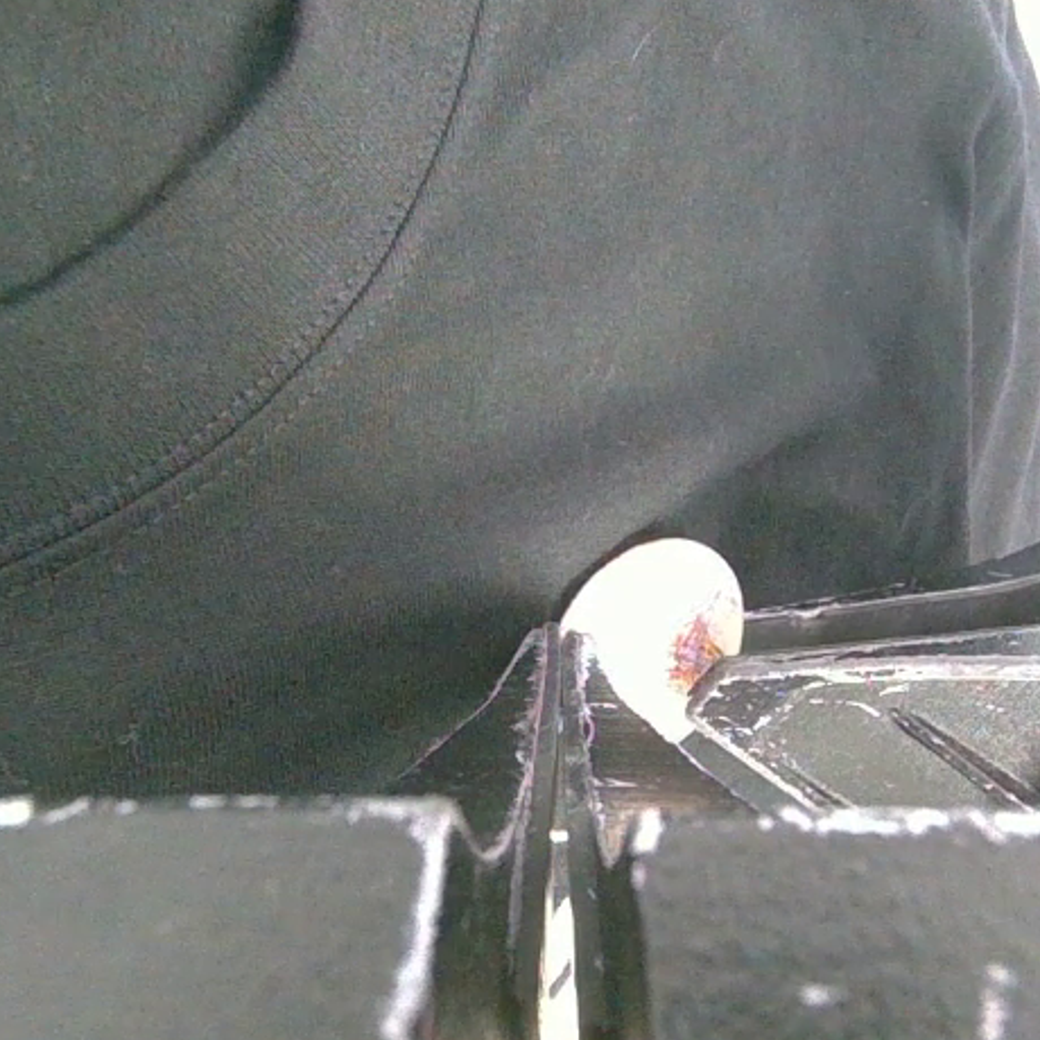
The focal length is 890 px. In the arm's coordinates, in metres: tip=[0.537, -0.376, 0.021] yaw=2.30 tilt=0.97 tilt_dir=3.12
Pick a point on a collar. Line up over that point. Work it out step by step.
Collar: at (177, 324)
Going straight down, the gripper lands at: (557, 638)
Offset right in the picture ~ -0.059 m
Offset up in the picture ~ 0.053 m
Picture right, in the arm's axes = (cos(yaw), sin(yaw)) = (cos(2.30), sin(2.30)) = (-0.666, 0.746)
Picture up, in the arm's axes = (-sin(yaw), cos(yaw)) = (-0.746, -0.666)
Move = offset right * picture right + offset up * picture up = -0.059 * (-0.666, 0.746) + 0.053 * (-0.746, -0.666) = (0.000, -0.079) m
New position = tip + move = (0.537, -0.376) + (0.000, -0.079) = (0.537, -0.455) m
Length of the move = sqrt(0.000**2 + (-0.079)**2) = 0.079 m
Already lined up (within 0.02 m)? 0.079 >= 0.02, so no
